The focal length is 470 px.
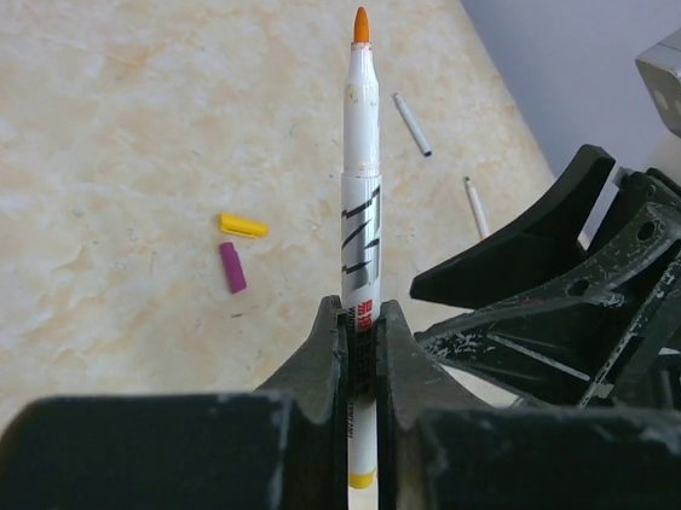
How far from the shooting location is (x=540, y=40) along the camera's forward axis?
2.303ft

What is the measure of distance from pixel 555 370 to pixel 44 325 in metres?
0.303

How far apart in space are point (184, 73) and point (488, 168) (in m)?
0.394

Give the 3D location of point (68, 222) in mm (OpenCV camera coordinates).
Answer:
(-188, -22, 334)

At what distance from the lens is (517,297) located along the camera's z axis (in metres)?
0.206

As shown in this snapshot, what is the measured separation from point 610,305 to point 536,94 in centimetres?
64.4

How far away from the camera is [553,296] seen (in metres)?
0.194

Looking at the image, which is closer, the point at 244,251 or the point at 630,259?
the point at 630,259

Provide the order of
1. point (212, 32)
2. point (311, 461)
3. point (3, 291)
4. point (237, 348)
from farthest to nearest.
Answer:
point (212, 32)
point (237, 348)
point (3, 291)
point (311, 461)

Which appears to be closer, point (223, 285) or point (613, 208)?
point (613, 208)

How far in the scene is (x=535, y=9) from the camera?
0.691 meters

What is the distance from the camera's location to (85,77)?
37.2cm

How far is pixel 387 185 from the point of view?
511mm

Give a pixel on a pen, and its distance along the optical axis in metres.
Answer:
[361, 203], 0.110 metres

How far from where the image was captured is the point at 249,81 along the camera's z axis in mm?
456

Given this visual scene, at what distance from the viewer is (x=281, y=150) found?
450 millimetres

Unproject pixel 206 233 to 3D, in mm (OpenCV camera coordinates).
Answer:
(-108, -17, 385)

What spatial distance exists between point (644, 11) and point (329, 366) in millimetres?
733
